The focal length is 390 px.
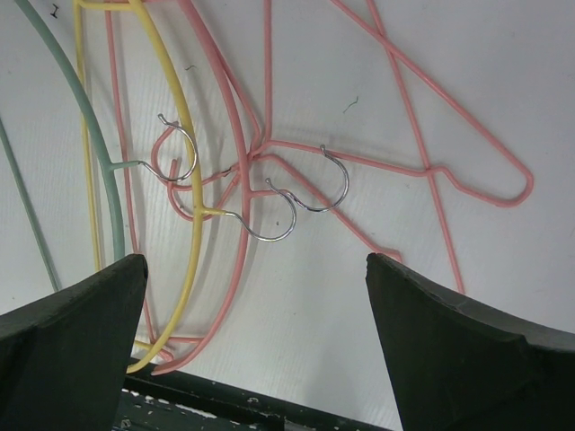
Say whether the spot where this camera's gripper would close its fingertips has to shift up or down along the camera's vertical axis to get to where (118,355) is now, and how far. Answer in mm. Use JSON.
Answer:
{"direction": "down", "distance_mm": 26}

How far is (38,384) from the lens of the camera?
0.07 m

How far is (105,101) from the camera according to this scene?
331 millimetres

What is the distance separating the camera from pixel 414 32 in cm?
30.2

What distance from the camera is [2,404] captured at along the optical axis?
6.3 cm

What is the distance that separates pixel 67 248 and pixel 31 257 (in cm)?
4.4

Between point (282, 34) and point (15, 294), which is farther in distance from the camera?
point (15, 294)

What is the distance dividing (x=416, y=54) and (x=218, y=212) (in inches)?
7.98

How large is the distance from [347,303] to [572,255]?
0.637 feet

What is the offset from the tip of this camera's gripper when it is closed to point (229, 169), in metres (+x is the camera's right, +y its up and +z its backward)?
(-0.039, 0.058, -0.192)

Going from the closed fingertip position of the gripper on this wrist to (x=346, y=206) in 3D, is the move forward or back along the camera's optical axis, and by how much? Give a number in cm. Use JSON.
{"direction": "forward", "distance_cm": 19.7}

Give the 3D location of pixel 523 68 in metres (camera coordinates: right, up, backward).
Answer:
(0.178, 0.111, -0.306)

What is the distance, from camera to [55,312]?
0.08 m

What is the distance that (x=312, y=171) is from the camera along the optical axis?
33.8 centimetres

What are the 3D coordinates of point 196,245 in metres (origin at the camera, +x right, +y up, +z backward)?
(-0.081, -0.027, -0.340)

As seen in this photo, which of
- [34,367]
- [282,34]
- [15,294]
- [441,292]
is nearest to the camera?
[34,367]

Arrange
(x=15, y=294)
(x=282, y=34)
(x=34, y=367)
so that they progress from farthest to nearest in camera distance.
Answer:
1. (x=15, y=294)
2. (x=282, y=34)
3. (x=34, y=367)

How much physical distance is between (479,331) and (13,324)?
9.5 centimetres

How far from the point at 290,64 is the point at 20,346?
290mm

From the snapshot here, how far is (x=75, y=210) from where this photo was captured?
0.36 m

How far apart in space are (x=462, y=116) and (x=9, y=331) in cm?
32.9

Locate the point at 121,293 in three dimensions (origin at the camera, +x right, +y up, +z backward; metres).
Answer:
(-0.052, -0.025, -0.119)

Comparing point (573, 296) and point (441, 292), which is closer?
point (441, 292)

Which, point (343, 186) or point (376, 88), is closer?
point (376, 88)

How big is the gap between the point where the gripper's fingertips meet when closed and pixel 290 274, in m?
0.22

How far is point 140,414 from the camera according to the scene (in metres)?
0.43

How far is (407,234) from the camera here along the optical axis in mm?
350
